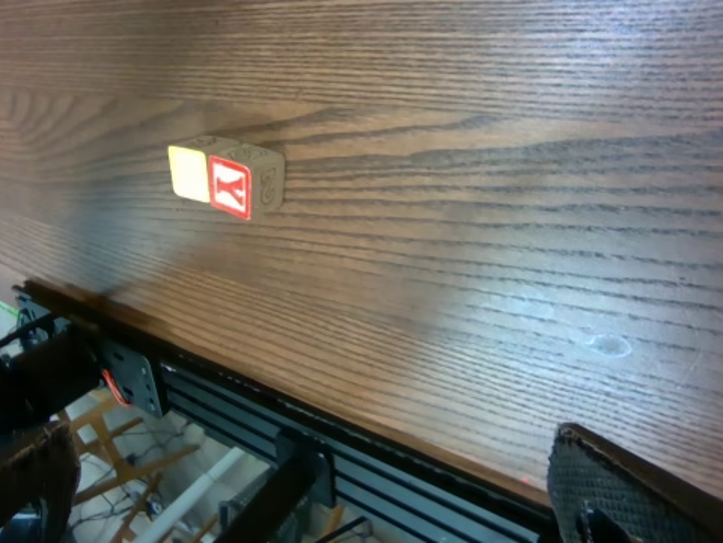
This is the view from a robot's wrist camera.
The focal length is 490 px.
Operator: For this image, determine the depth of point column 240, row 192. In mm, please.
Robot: 257 mm
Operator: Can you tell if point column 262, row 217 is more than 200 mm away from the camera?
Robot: yes
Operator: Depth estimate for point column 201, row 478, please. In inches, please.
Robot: 77.7 in
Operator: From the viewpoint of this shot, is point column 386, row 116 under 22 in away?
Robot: yes
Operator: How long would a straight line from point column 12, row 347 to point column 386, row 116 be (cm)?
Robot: 50.2 cm
